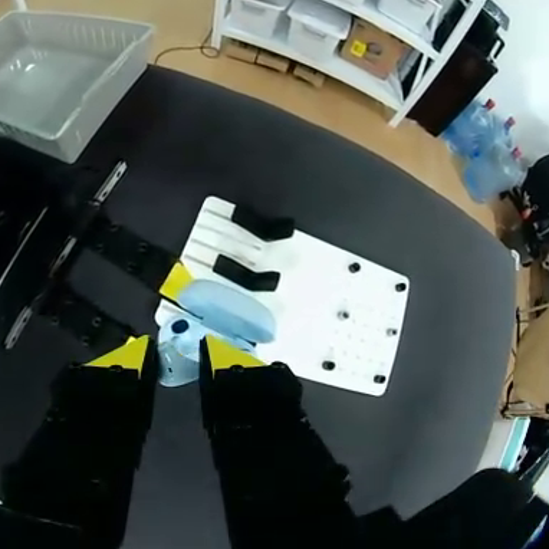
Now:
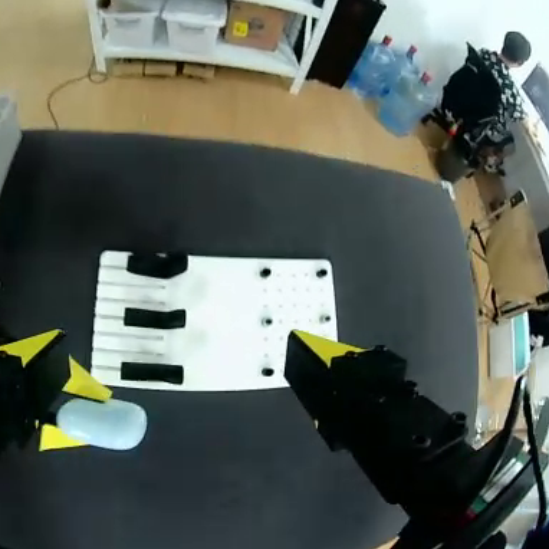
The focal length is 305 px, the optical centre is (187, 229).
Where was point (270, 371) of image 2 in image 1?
[331, 365]
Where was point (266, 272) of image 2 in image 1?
[355, 267]
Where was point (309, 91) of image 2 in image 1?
[406, 129]
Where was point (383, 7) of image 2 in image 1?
[494, 71]
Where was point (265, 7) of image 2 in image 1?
[387, 34]
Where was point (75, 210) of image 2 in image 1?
[188, 150]
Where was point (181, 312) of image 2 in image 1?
[275, 274]
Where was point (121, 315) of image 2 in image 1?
[211, 261]
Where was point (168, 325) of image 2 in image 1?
[254, 286]
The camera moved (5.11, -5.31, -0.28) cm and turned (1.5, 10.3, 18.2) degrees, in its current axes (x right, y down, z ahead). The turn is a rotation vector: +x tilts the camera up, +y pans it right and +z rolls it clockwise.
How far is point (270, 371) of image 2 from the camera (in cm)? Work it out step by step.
Same point in image 1: (331, 365)
Lens distortion: too large to triangulate
Estimated depth ≈ 31.0 cm
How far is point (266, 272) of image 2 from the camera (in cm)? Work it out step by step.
Same point in image 1: (355, 267)
Lens distortion: too large to triangulate
Estimated depth ≈ 36.0 cm
